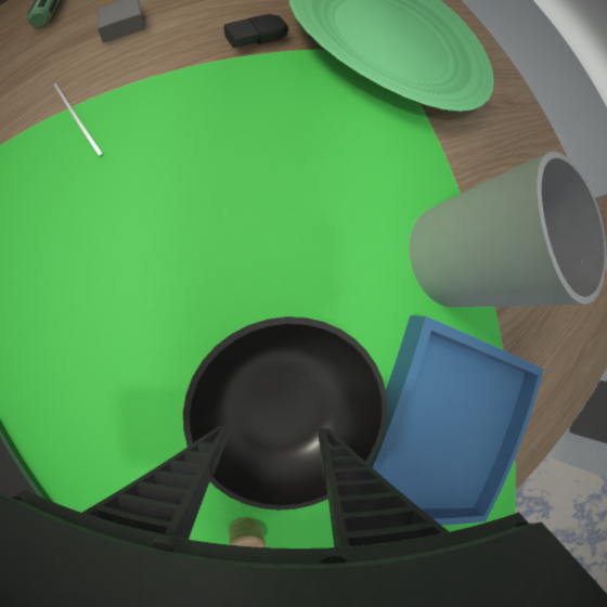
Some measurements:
Laterally, the plate at pixel (404, 48) lies away from the gripper tips by 9.5 centimetres to the right.
The gap between the jaw tips and the tray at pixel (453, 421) is about 12.9 centimetres.
The gap from the gripper tips to the bowl at pixel (284, 408) is around 3.1 centimetres.
From the viewpoint of this photo, the plate at pixel (404, 48) is 18.6 centimetres away.
For the fingertips to be even with the block, the arm must advance 2.3 centimetres.
The Euclidean distance from the gripper fingertips to the mug is 12.6 centimetres.
